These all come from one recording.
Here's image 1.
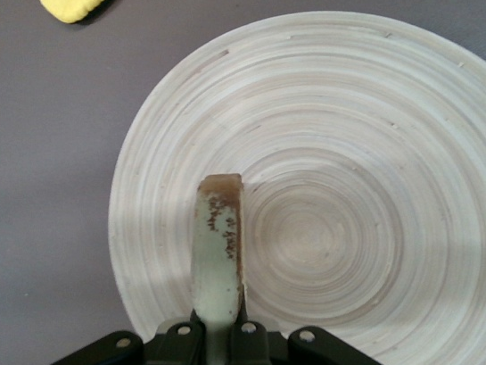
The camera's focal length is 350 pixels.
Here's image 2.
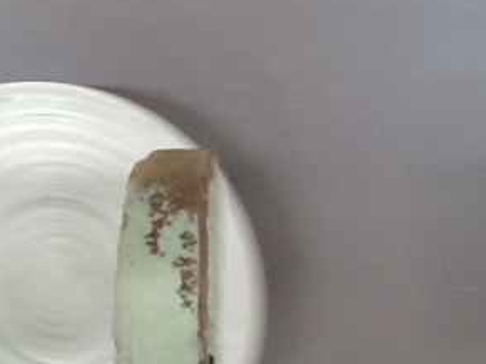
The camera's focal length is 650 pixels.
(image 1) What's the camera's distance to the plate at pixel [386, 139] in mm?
224
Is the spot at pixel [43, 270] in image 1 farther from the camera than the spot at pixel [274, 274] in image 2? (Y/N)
N
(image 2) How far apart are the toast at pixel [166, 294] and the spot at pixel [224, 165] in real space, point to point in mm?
346
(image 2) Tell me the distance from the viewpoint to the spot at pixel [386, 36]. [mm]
443
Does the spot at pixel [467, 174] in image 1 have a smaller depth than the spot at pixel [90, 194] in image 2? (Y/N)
Y
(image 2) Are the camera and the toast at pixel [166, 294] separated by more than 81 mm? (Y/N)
Y
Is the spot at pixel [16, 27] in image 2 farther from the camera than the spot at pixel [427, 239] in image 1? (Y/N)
Y
